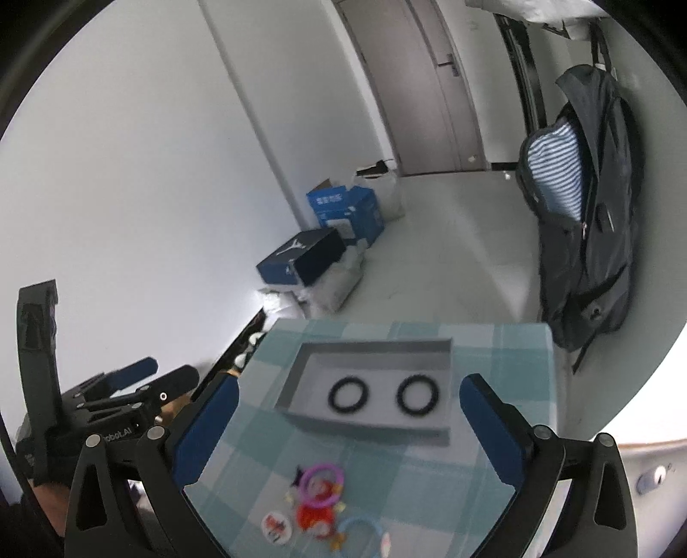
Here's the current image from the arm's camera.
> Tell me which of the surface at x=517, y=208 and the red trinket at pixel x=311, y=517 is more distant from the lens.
The surface at x=517, y=208
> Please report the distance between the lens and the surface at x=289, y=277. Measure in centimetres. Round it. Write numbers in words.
One hundred eight centimetres
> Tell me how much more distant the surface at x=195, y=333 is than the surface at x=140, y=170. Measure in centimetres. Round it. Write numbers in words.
Twenty-nine centimetres
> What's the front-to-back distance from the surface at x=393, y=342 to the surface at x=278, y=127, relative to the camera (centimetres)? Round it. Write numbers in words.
Ninety-two centimetres
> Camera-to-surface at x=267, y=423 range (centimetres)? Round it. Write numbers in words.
Thirty-two centimetres
